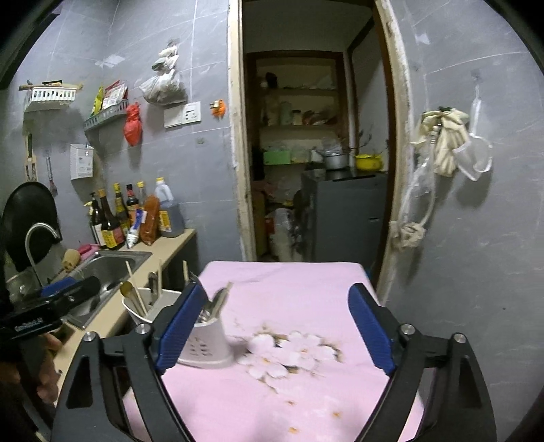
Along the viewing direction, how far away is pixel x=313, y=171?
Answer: approximately 153.6 centimetres
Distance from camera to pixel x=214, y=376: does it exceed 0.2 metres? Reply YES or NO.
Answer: YES
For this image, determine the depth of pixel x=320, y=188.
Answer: approximately 116.1 centimetres
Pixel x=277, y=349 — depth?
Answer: approximately 34.1 centimetres
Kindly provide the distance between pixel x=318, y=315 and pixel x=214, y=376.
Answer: approximately 25.0 centimetres
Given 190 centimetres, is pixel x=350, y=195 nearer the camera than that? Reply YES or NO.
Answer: YES
